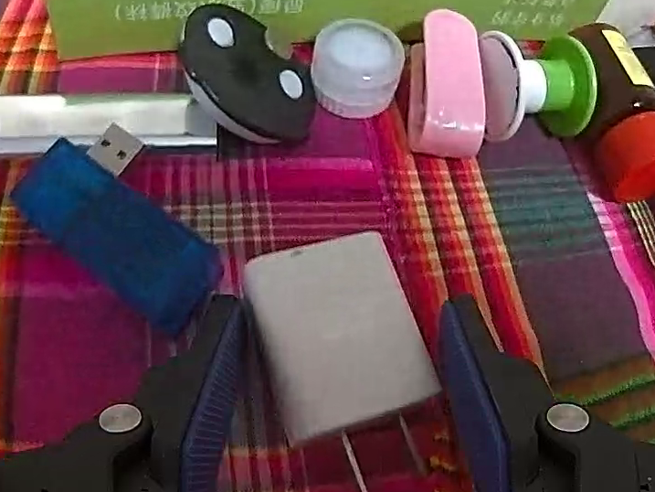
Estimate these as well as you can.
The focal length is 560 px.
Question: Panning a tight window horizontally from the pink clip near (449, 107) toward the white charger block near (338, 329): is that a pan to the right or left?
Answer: left

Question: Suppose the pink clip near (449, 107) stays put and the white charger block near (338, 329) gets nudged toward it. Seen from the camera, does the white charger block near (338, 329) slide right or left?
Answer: right

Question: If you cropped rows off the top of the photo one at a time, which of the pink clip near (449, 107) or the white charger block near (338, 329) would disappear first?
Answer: the pink clip

